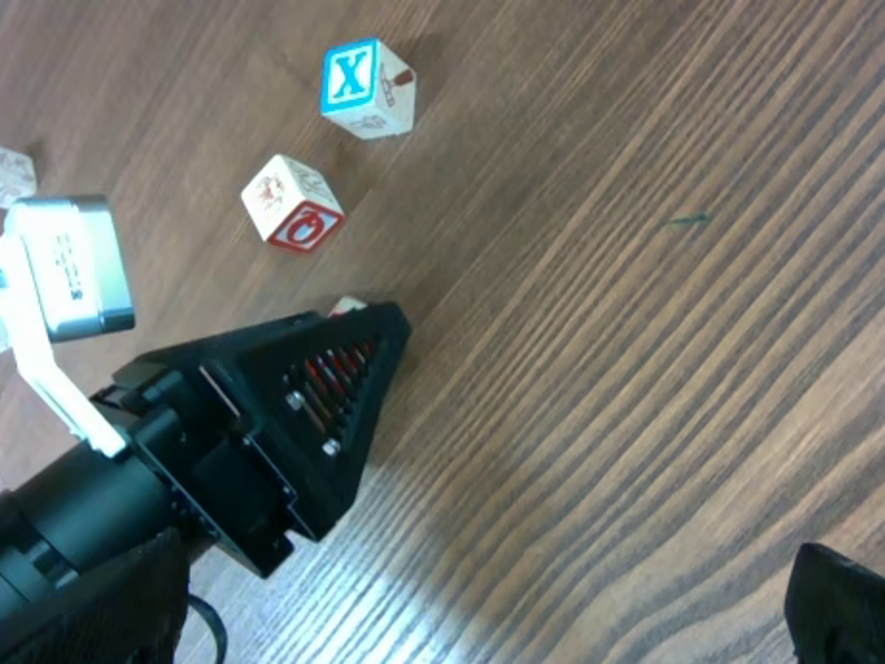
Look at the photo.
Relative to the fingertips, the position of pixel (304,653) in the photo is lower.
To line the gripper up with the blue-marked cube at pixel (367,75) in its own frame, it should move 5.2 centimetres left and 6.6 centimetres up.
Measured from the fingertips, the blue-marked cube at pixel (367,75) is 22.8 centimetres away.
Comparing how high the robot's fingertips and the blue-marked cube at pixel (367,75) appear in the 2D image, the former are lower.
